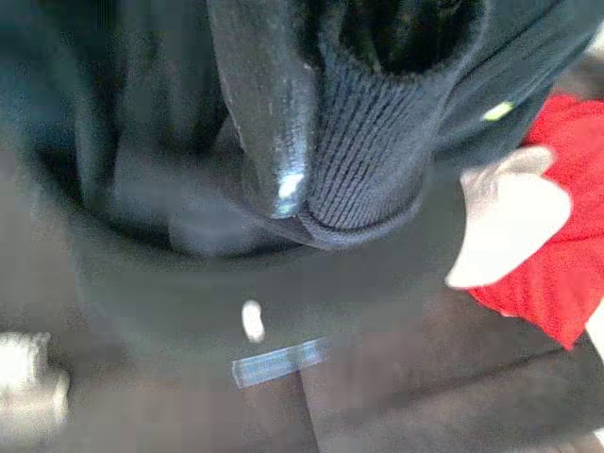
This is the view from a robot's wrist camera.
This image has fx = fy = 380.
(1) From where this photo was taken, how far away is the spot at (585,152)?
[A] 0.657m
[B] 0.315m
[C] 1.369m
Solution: [A] 0.657m
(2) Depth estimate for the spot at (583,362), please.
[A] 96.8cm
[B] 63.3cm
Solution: [A] 96.8cm
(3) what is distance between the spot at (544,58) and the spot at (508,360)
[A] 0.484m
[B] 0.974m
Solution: [B] 0.974m
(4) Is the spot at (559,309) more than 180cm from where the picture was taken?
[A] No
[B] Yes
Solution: [A] No
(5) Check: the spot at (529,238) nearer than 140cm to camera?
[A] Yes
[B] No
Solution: [A] Yes
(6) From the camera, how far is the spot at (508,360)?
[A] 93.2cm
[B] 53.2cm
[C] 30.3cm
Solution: [A] 93.2cm
